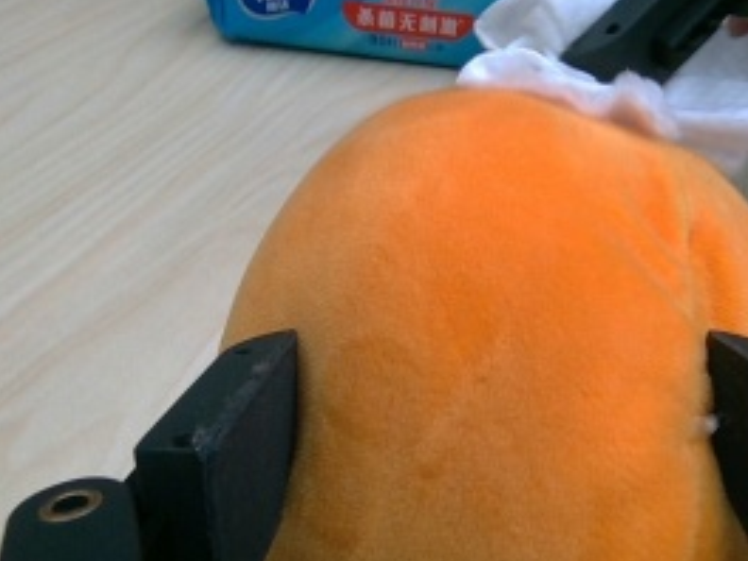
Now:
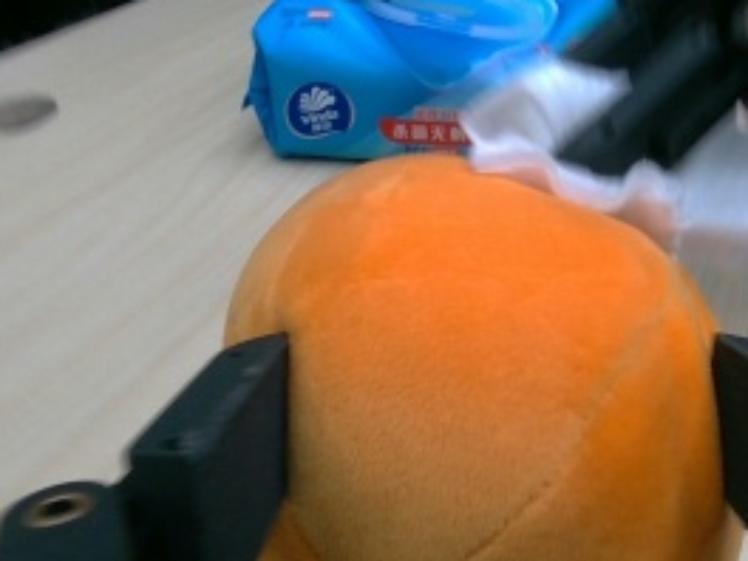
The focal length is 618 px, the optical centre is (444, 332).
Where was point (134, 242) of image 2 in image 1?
[62, 121]
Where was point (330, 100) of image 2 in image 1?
out of view
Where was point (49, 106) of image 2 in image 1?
out of view
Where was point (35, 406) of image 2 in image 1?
out of view
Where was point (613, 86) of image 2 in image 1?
out of view
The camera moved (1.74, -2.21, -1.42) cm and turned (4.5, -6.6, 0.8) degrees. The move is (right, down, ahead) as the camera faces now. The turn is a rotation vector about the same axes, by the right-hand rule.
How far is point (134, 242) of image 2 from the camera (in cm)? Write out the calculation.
In image 1: (62, 121)
Lens distortion: small
With the camera's turn undone = (62, 121) rotated by (-4.5, 6.6, -0.8) degrees = (159, 189)
Disparity in y = 189 - 242 = -53 px
Pixels from centre = 189 - 332 = -143 px
Depth = (focal length * move down - pixels from centre * move ahead) / disparity = (618 * (-2.21) - (-143) * (-1.42)) / (-53) = (-1365.78 - 203.06) / (-53) = -1568.84 / (-53) = 29.6 cm
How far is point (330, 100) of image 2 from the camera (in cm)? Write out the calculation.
In image 1: out of view, so can't triangulate
Estimated depth: about 30.6 cm
